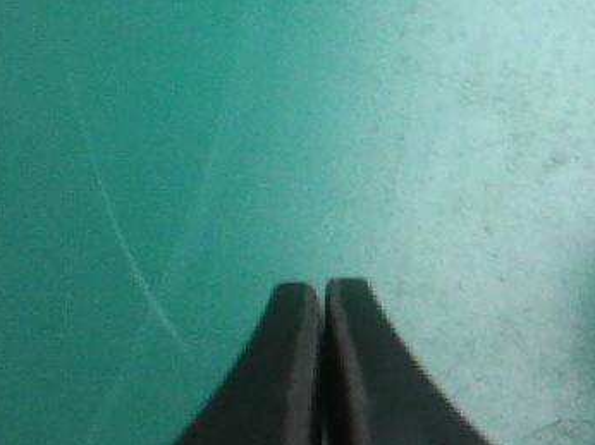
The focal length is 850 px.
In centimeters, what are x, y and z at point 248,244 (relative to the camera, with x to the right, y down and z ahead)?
(-1.7, 0.8, 30.4)

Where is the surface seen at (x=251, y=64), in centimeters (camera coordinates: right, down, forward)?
(-1.7, -5.8, 30.9)

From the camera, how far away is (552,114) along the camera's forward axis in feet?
1.007

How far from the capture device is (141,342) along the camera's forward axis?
300 mm

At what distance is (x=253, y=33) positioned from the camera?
0.311 m

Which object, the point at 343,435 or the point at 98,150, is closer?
the point at 343,435

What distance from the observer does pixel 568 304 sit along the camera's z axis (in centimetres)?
30.1

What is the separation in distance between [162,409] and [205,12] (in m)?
0.142

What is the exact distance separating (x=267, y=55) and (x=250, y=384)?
0.233m

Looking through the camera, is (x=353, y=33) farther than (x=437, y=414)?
Yes

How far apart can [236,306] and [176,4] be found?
0.114m

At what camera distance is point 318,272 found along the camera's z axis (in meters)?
0.303

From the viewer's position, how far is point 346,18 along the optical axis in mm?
311

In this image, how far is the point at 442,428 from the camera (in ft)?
0.269

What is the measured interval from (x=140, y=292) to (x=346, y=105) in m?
0.099

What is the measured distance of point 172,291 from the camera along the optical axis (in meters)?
0.302

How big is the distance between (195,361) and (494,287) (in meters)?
0.107

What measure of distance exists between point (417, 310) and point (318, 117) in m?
0.077

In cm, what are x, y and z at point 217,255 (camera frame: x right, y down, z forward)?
(-2.8, 1.1, 30.3)

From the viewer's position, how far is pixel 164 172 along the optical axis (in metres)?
0.306

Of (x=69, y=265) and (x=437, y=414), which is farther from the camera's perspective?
(x=69, y=265)
